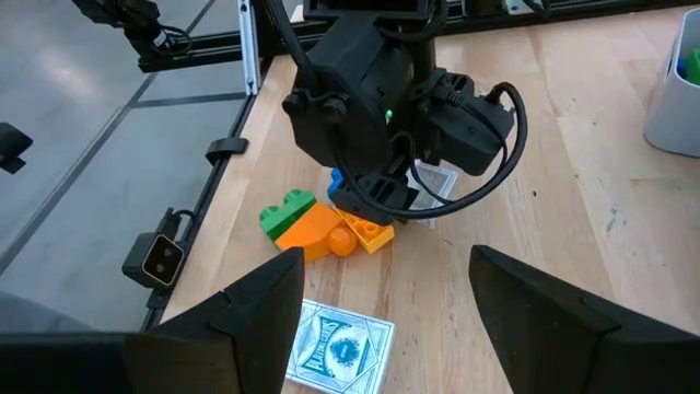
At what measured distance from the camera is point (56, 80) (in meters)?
2.781

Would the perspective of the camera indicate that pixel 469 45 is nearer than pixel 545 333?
No

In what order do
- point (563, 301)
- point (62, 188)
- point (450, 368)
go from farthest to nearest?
point (62, 188)
point (450, 368)
point (563, 301)

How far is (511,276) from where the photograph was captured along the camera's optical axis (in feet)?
0.266

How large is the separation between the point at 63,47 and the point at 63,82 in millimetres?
741

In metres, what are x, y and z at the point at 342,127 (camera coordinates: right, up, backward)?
(-0.005, 0.039, -0.193)

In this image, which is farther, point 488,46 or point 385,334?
point 488,46

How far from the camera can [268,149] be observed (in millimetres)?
484

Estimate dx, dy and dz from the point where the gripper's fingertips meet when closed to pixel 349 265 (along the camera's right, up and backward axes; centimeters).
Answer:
(-1.3, -4.8, -24.3)

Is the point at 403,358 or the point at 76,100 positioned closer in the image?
the point at 403,358

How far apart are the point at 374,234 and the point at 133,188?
186.3 centimetres

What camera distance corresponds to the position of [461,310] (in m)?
0.304

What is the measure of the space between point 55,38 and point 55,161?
207.8 centimetres

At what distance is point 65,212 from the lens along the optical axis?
5.927ft

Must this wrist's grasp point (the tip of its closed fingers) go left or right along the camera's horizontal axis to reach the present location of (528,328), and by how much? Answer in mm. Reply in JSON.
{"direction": "right", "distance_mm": 27}

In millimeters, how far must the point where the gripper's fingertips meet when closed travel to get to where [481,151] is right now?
166

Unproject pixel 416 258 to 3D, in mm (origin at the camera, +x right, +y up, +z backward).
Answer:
(63, -58, -342)

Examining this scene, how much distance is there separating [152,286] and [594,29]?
26.13 inches

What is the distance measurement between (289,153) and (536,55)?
372mm

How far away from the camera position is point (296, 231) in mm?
352

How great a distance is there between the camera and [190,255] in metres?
0.398

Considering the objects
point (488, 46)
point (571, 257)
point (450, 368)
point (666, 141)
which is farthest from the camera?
point (488, 46)

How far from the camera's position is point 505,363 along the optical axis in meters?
0.085

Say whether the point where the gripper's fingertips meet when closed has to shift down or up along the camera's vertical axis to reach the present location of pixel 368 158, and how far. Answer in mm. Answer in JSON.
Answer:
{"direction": "up", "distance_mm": 42}

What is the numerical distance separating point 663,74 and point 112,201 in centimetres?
210.1

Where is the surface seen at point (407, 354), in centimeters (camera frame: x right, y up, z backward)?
(4.6, -12.8, -29.1)

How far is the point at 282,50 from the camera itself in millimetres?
629
